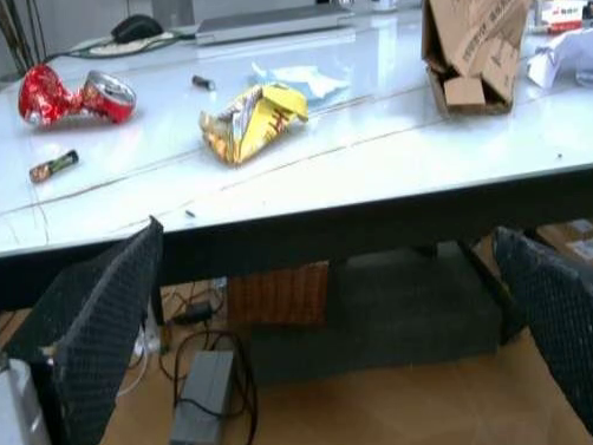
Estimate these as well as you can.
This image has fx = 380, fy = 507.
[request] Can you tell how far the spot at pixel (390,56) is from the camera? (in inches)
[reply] The spot at pixel (390,56) appears at a camera distance of 21.6in.
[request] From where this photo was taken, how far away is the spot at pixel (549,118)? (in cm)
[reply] The distance between the lens and the spot at pixel (549,118) is 34.8cm.
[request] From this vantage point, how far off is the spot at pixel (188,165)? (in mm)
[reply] The estimated depth of the spot at pixel (188,165) from the camera is 334mm.
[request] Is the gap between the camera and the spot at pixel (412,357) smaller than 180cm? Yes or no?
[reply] yes
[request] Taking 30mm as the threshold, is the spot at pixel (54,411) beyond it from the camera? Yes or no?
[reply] yes
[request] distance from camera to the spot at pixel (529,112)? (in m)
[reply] The distance between the lens and the spot at pixel (529,112) is 0.361m.
